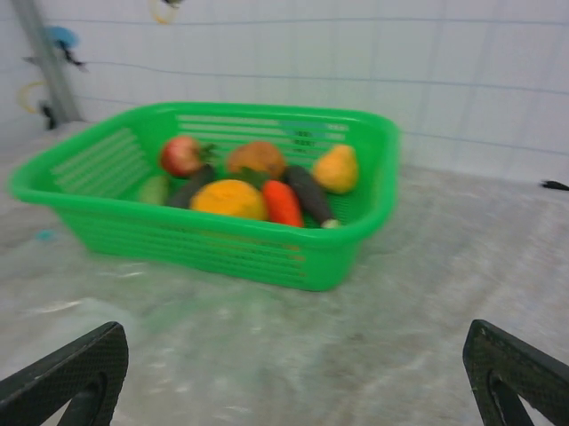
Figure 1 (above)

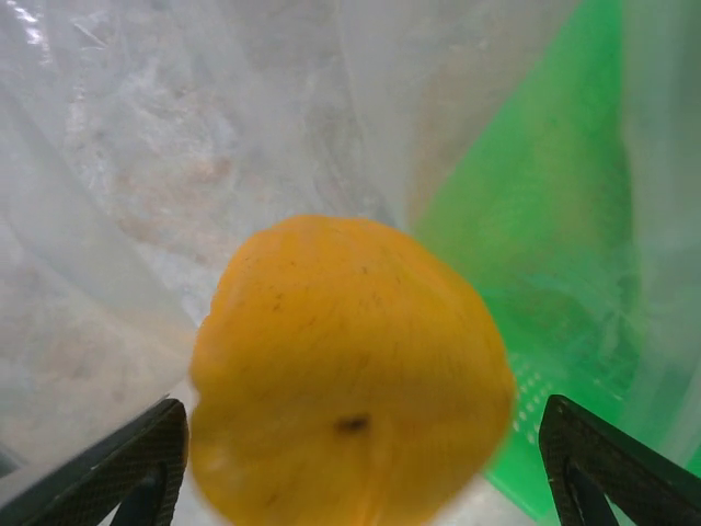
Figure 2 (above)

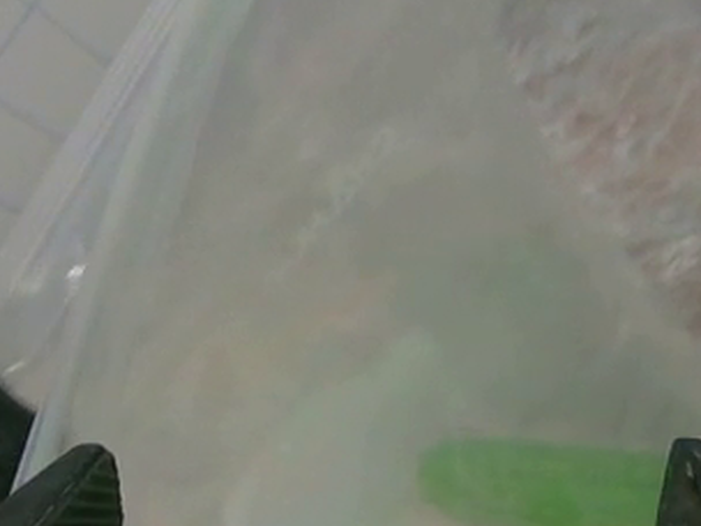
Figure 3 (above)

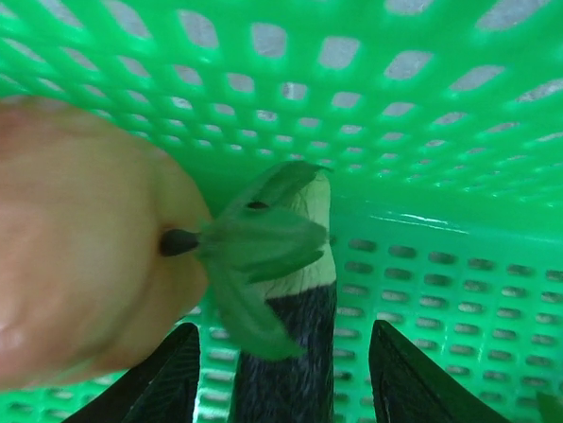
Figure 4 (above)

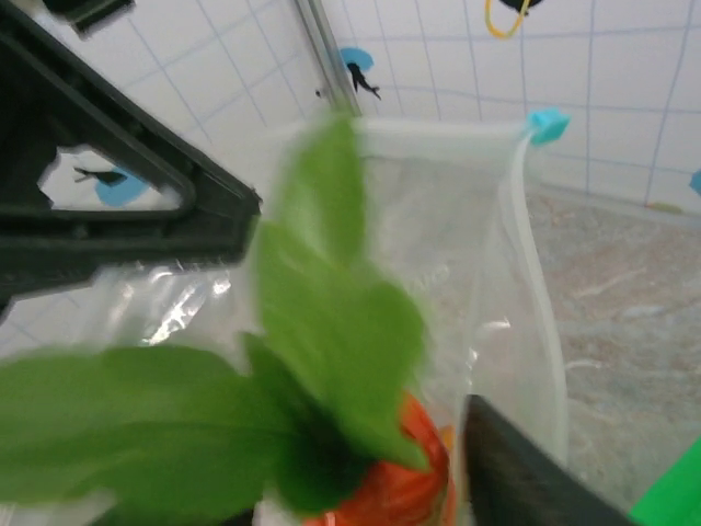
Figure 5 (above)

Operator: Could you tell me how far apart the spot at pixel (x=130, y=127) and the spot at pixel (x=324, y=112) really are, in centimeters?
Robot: 71.6
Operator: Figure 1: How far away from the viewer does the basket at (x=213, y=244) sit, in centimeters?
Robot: 30.0
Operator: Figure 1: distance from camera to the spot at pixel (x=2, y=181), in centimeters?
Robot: 54.3
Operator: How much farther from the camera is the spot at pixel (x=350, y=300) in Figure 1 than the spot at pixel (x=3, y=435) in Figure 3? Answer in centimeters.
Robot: 17.8
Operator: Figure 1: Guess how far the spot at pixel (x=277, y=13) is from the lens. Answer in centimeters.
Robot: 51.5
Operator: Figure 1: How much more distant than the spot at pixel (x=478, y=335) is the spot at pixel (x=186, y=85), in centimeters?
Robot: 56.5
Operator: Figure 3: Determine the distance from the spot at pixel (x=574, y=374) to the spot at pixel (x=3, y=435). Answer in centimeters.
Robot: 34.2
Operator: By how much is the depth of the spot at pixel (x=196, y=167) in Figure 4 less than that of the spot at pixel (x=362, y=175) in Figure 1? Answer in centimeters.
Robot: 33.8
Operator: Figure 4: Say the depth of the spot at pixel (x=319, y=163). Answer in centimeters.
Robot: 9.3
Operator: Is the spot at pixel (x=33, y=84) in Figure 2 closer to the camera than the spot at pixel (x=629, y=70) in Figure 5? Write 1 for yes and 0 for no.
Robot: 1
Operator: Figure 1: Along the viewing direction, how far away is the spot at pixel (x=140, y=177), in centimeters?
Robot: 49.7
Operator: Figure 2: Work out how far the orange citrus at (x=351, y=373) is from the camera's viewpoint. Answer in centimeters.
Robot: 8.2
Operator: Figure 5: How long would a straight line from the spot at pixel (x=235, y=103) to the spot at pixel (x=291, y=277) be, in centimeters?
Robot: 64.9
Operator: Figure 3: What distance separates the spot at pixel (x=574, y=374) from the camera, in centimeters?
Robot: 44.0
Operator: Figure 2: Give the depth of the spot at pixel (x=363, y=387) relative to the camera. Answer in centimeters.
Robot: 8.2
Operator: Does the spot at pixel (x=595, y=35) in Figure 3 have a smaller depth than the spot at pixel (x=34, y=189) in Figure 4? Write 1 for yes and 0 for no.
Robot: 0
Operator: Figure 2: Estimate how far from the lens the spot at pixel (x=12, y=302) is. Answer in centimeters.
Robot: 33.3
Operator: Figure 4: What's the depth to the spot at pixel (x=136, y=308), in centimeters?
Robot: 7.1
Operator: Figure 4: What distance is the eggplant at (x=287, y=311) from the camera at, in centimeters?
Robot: 8.6
